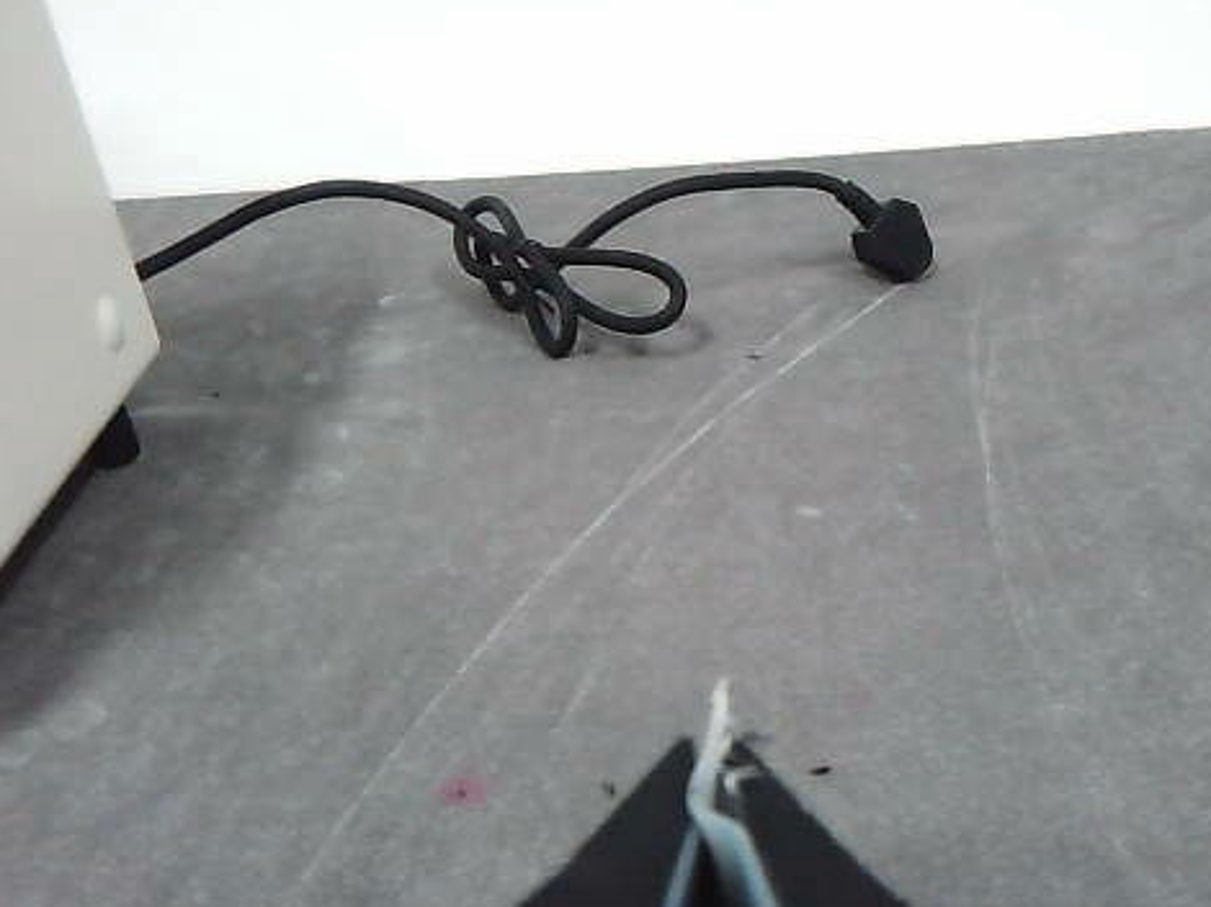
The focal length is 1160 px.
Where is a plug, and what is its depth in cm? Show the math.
Location: (895, 243)
Edges: (877, 212), (910, 278)
Apparent size = sqrt((910 - 877)^2 + (278 - 212)^2) = 74 px
True size ≈ 3.4 cm
Depth = focal length * true size / apparent size = 1160 * 3.4 / 74 = 53.3 cm
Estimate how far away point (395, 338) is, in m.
0.516
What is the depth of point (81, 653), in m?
0.337
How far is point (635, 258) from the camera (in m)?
0.492
